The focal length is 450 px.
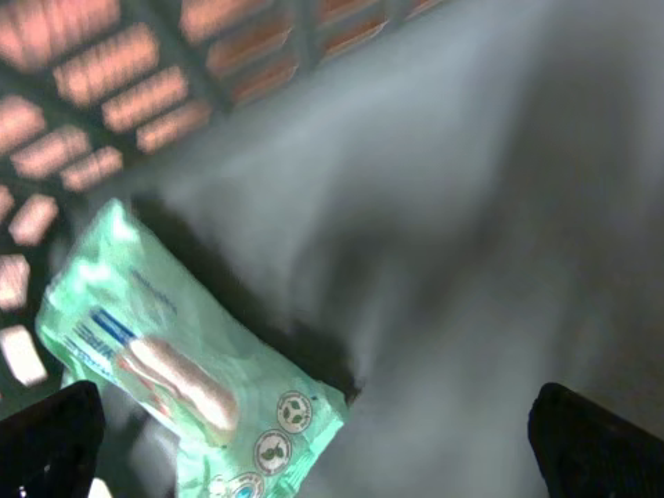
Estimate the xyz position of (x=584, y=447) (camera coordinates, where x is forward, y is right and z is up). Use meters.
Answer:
(0.079, 0.044, -0.034)

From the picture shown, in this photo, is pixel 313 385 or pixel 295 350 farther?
pixel 295 350

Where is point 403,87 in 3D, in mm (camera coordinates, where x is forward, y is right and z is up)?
(182, 28, 65)

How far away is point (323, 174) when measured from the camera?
18.4 cm

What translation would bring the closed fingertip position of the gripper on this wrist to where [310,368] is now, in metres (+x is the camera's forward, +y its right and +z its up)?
(0.089, -0.004, -0.015)

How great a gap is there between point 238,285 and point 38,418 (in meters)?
0.108

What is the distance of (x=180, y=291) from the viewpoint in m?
0.156

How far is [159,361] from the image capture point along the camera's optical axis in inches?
5.75

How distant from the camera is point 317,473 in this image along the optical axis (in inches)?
7.26

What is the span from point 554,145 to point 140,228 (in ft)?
0.545

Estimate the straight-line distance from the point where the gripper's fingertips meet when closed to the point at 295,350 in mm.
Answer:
90

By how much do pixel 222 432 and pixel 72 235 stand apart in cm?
9.9

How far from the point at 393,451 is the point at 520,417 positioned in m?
0.054

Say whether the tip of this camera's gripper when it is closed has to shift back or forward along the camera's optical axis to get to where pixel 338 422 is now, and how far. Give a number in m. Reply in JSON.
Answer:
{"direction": "forward", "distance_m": 0.066}

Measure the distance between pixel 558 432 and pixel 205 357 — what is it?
0.107 metres

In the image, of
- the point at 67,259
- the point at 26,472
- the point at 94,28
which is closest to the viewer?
the point at 26,472

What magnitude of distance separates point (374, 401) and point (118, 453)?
0.108 metres

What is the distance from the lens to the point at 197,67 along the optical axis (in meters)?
0.133

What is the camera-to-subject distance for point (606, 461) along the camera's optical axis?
0.074 m

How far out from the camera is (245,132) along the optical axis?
17.9 centimetres

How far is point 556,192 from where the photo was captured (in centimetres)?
18.7

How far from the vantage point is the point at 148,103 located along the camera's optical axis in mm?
138

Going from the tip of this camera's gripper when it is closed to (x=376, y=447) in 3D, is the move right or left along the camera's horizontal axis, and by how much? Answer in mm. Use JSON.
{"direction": "right", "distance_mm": 23}

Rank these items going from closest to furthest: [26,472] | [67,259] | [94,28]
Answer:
[26,472]
[94,28]
[67,259]

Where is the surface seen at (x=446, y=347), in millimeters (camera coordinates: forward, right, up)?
(186, 47, -41)

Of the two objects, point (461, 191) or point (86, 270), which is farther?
point (461, 191)

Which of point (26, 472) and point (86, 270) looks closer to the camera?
point (26, 472)
